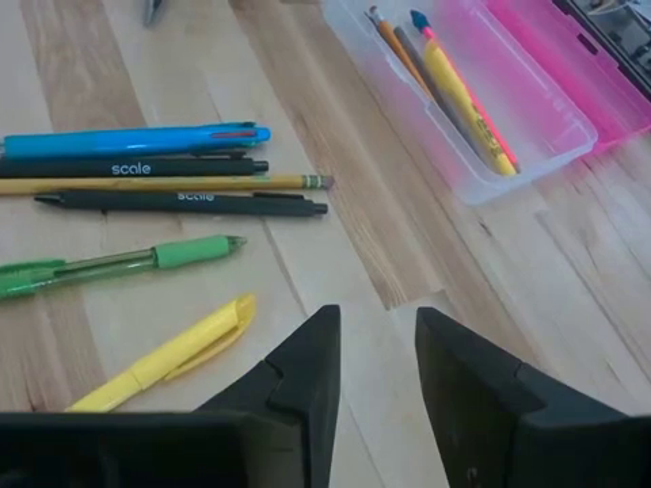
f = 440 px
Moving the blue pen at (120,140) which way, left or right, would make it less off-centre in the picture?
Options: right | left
right
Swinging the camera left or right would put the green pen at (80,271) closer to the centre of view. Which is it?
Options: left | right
left
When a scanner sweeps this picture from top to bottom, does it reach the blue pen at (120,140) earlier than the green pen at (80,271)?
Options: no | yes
yes
